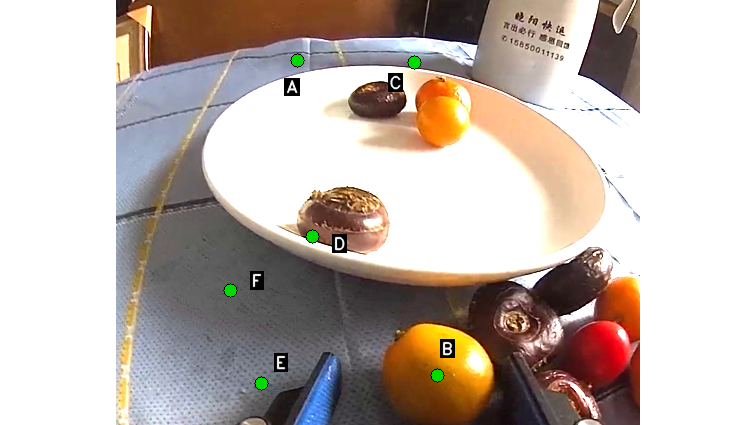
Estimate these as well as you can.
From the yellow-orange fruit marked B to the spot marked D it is 75mm.
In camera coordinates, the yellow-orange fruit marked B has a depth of 93mm.
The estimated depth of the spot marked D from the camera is 140mm.
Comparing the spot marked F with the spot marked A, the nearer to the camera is the spot marked F.
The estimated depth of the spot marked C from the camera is 452mm.
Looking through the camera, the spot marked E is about 117mm away.
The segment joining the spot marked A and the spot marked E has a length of 424mm.
